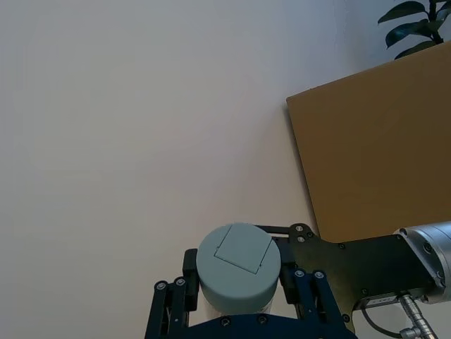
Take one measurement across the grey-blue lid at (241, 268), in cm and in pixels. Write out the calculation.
Physical size ≈ 4.9 cm
Endpoints: (197, 268), (280, 268)
Size in pixels = 280 − 197 = 83 px
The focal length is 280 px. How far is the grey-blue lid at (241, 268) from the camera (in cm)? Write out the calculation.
Depth = focal length × physical size / size in pixels = 280 × 4.9 / 83 = 16.5 cm
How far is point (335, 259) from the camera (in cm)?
21.3
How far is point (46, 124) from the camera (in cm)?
40.8
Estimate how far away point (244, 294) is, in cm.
15.8
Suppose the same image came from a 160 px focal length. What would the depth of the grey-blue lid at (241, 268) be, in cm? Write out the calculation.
Depth = focal length × physical size / size in pixels = 160 × 4.9 / 83 = 9.4 cm
